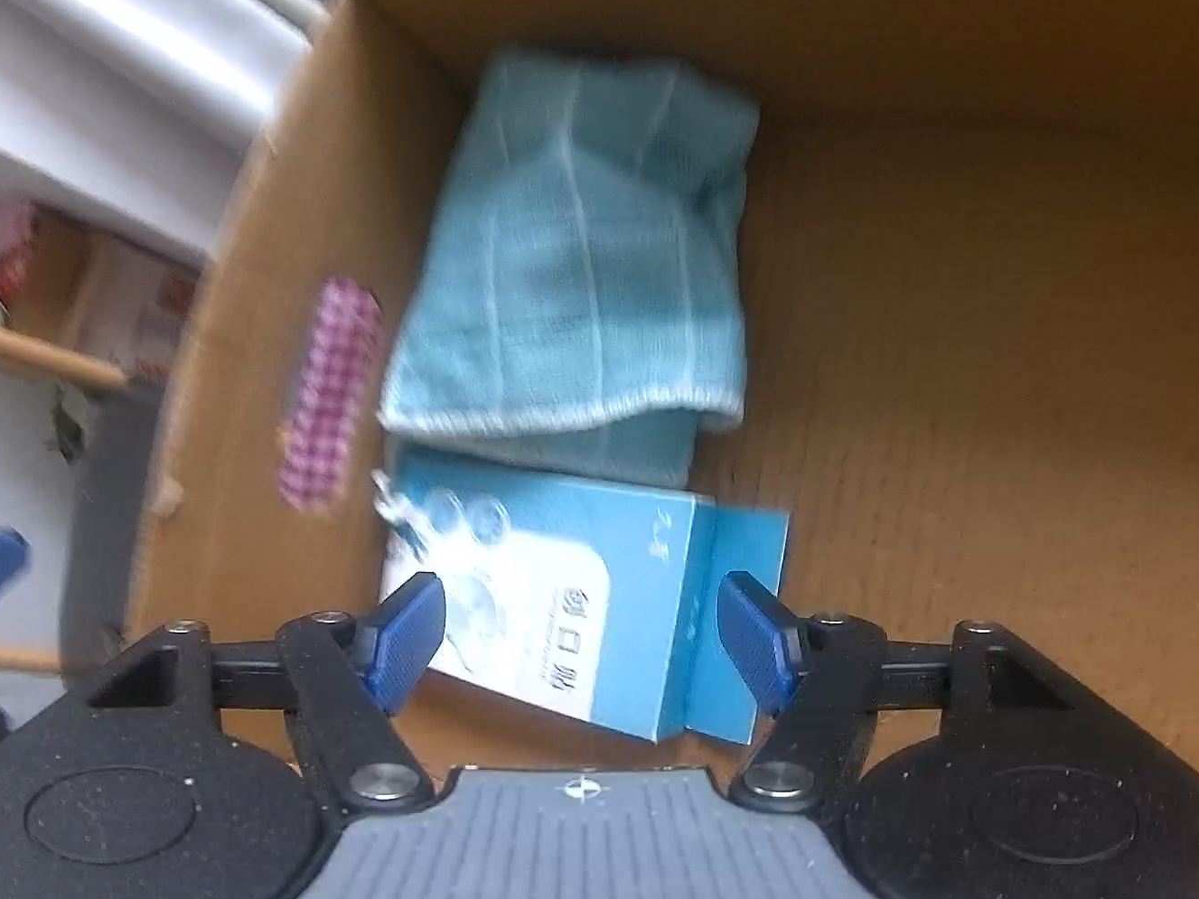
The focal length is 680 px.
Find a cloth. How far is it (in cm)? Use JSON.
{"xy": [576, 320], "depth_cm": 19.0}
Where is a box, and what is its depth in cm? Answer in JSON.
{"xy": [580, 589], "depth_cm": 18.3}
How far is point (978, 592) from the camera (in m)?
0.157
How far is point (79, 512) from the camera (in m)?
0.541
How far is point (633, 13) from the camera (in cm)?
17.8
